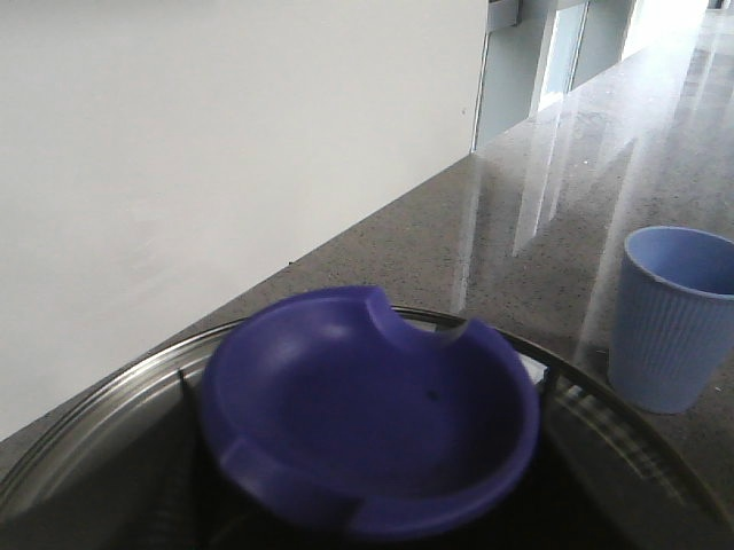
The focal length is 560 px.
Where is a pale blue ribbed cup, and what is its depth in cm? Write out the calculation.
Position in the image: (673, 323)
Edges: (663, 413), (687, 229)
Apparent size = √((687 − 663)² + (413 − 229)²) = 186 px
Actual size ≈ 12.5 cm
Depth = focal length × actual size ÷ apparent size = 560 × 12.5 ÷ 186 = 37.6 cm
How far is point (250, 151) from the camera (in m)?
0.44
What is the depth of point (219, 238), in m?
0.44
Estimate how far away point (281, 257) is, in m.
0.51
